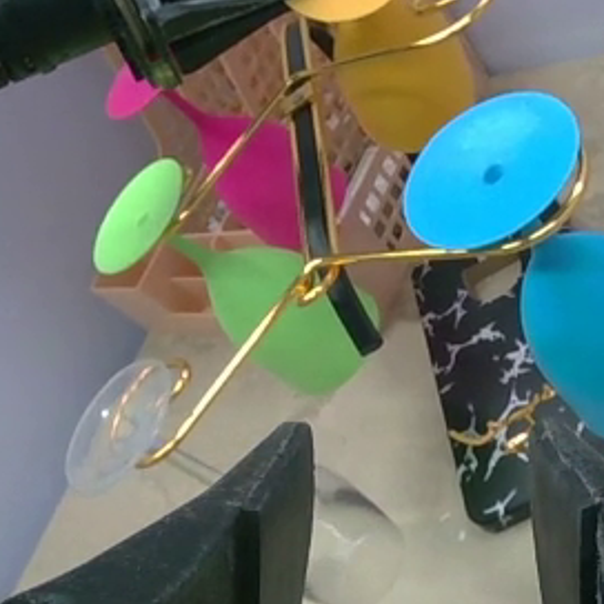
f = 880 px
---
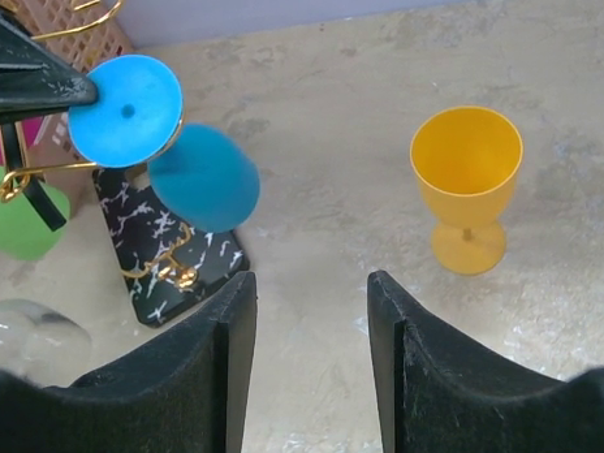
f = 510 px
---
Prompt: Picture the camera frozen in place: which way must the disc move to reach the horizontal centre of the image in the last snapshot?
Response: Right

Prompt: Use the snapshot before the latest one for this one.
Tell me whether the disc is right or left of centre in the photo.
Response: Right

